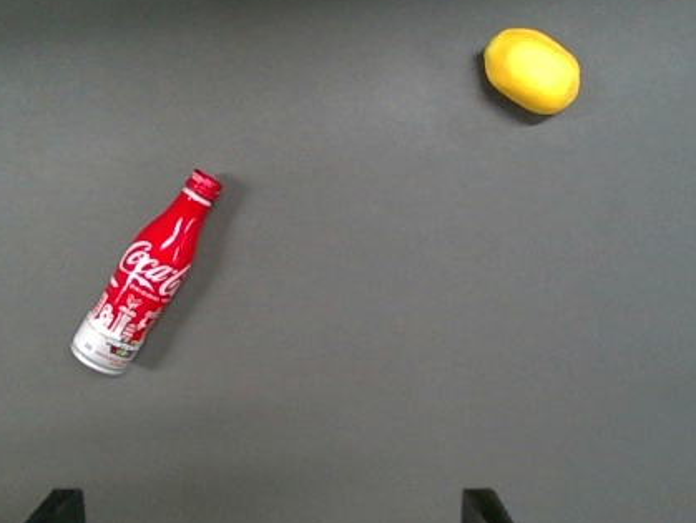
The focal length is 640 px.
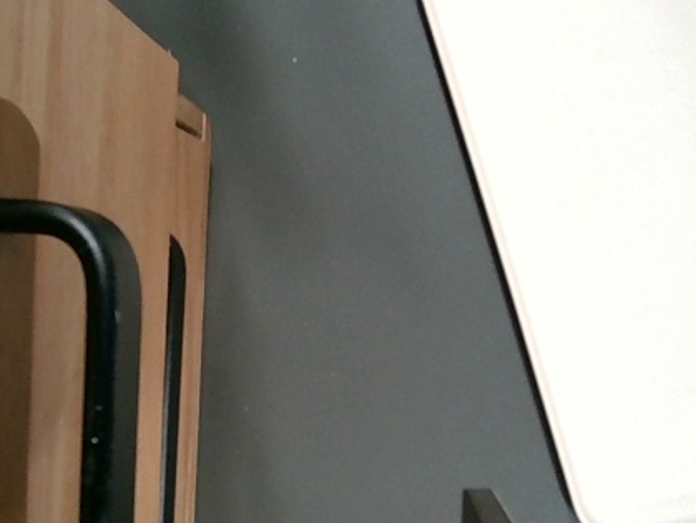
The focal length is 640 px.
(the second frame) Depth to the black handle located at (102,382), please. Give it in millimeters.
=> 152 mm
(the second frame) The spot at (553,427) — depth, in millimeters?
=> 380 mm
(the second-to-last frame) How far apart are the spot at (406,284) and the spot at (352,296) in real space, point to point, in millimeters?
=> 48 mm
